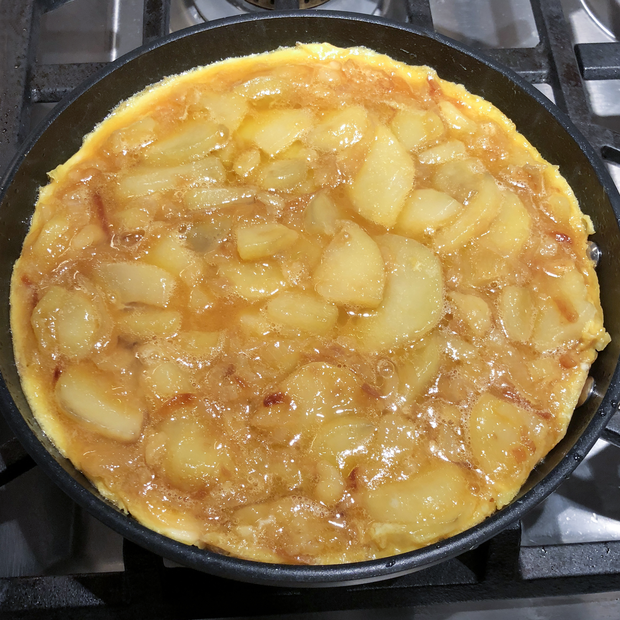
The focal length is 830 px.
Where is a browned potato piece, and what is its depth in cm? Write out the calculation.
Position in the image: (351, 269)
Edge pixels: (350, 222), (352, 305)
Size in the image = sqrt((352 - 350)^2 + (305 - 222)^2) = 83 px
Real size ≈ 3.6 cm
Depth = focal length * real size / size in the image = 830 * 3.6 / 83 = 36.0 cm
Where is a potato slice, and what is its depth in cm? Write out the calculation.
Position in the image: (404, 295)
Edge pixels: (388, 348), (420, 244)
Size in the image = sqrt((420 - 388)^2 + (348 - 244)^2) = 109 px
Real size ≈ 4.6 cm
Depth = focal length * real size / size in the image = 830 * 4.6 / 109 = 35.0 cm
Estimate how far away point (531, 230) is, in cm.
38.9
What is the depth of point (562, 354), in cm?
36.3
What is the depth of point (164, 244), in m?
0.369
